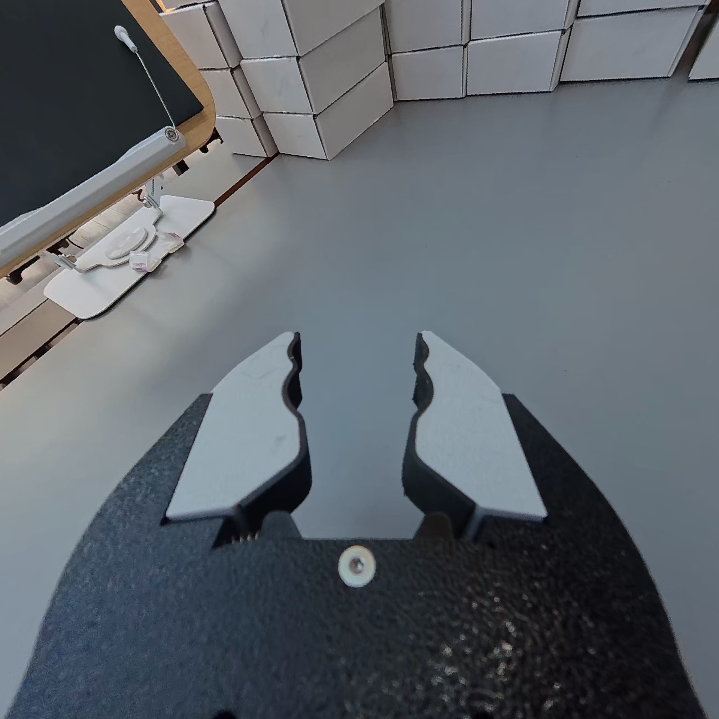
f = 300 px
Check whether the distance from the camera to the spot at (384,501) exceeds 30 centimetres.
nope
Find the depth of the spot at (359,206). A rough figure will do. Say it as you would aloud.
thirty-four centimetres
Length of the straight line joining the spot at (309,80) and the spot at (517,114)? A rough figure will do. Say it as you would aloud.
twenty-five centimetres
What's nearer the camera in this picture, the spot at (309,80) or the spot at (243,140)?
the spot at (309,80)
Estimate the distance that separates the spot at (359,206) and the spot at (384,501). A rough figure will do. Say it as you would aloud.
thirty-one centimetres
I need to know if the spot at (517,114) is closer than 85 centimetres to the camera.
yep
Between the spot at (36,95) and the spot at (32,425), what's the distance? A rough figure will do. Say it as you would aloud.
twenty-nine centimetres
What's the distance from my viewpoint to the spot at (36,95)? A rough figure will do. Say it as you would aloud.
twenty-six centimetres
